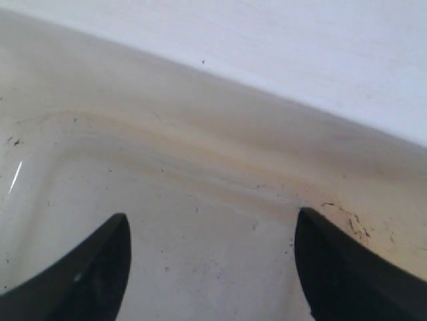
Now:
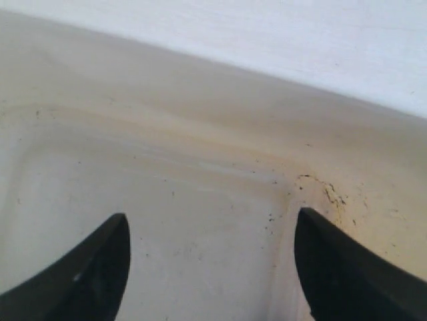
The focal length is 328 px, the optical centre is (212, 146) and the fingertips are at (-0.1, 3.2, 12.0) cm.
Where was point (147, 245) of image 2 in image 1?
[166, 258]
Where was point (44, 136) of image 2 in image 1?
[79, 142]
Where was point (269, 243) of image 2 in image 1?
[288, 268]
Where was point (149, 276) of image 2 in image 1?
[167, 290]
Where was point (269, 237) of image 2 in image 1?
[288, 262]
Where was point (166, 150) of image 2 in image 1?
[194, 167]
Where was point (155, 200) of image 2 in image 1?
[178, 214]
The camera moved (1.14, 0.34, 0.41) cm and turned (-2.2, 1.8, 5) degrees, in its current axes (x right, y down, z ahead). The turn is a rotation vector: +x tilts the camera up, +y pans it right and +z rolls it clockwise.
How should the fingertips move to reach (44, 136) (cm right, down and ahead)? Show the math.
Same point in image 1: (79, 142)
Lens distortion: small
With the camera's turn undone = (79, 142) rotated by (2.2, -1.8, -5) degrees = (66, 141)
Disparity in x = 66 - 44 = 22 px
Pixels from centre = 66 - 212 = -146 px
Depth = (focal length · move right - pixels from centre · move ahead) / disparity = (328 · 1.14 - (-146) · 0.41) / 22 = (373.92 - (-59.86)) / 22 = 433.78 / 22 = 19.7 cm
Right of the camera = (x - centre x) · depth / focal length = (44 - 212) · 19.7 / 328 = -10.1 cm
Down from the camera = (y - centre y) · depth / focal length = (136 - 146) · 19.7 / 328 = -0.6 cm
Offset = (right, down, depth) - fingertips = (-10.1, -0.6, 19.7) - (-0.1, 3.2, 12.0) = (-10.0, -3.8, 7.7) cm
Would closing now pinch that exact spot? no
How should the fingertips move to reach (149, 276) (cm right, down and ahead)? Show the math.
Same point in image 1: (167, 290)
Lens distortion: small
With the camera's turn undone = (167, 290) rotated by (2.2, -1.8, -5) degrees = (169, 280)
Disparity in x = 169 - 149 = 20 px
Pixels from centre = 169 - 212 = -43 px
Depth = (focal length · move right - pixels from centre · move ahead) / disparity = (328 · 1.14 - (-43) · 0.41) / 20 = (373.92 - (-17.63)) / 20 = 391.55 / 20 = 19.6 cm
Right of the camera = (x - centre x) · depth / focal length = (149 - 212) · 19.6 / 328 = -3.8 cm
Down from the camera = (y - centre y) · depth / focal length = (276 - 146) · 19.6 / 328 = 7.8 cm
Offset = (right, down, depth) - fingertips = (-3.8, 7.8, 19.6) - (-0.1, 3.2, 12.0) = (-3.7, 4.6, 7.6) cm
Would closing now pinch that exact spot? no
